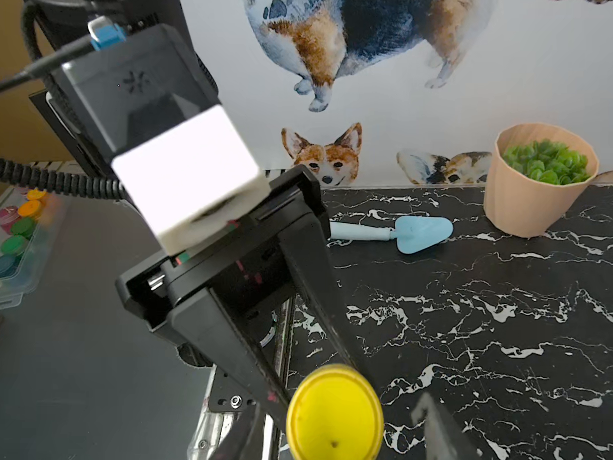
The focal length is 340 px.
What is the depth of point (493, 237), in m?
0.539
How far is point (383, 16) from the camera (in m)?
0.468
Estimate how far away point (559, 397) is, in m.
0.394
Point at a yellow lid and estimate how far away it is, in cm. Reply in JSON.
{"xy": [333, 429], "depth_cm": 11.2}
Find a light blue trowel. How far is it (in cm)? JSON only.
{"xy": [417, 233], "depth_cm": 53.5}
